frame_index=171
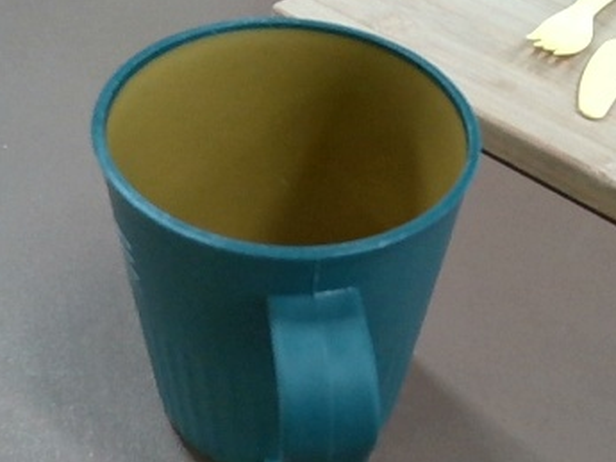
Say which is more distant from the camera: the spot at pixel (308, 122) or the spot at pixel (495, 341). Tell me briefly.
That's the spot at pixel (495, 341).
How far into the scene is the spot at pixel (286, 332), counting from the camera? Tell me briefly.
About 12 centimetres from the camera.
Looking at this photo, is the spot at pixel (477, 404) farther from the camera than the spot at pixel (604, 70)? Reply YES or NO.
NO
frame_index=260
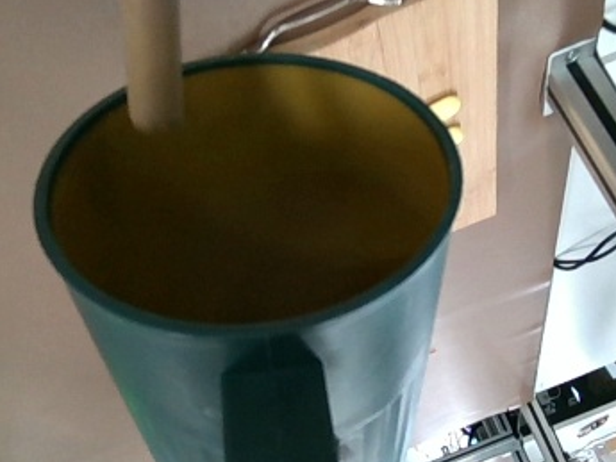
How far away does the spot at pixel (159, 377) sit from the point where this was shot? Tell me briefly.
I'd say 12 centimetres.
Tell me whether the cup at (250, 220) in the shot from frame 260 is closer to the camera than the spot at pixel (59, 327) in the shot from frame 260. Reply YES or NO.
YES
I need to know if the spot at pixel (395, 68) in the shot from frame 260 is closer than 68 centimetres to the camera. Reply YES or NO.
YES
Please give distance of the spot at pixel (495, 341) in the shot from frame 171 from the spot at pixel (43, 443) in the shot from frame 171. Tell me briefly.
Around 15 centimetres.
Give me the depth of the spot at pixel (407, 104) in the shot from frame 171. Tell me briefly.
18 centimetres, roughly.
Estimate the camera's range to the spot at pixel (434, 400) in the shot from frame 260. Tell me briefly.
Around 137 centimetres.
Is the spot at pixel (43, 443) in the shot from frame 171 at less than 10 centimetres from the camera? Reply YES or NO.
NO
